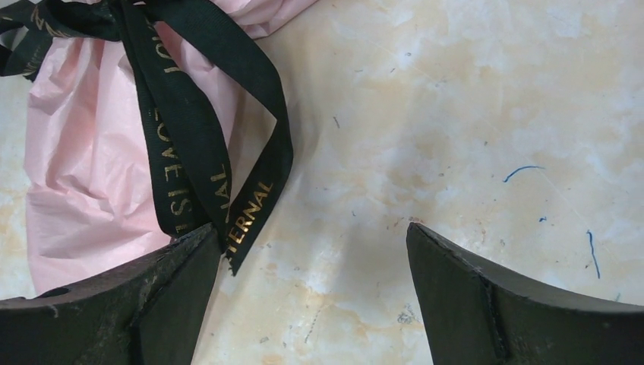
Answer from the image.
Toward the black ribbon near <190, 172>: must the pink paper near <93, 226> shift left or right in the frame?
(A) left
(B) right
B
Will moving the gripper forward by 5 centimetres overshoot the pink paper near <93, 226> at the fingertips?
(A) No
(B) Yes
B
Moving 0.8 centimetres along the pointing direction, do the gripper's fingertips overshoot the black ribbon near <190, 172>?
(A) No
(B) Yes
A
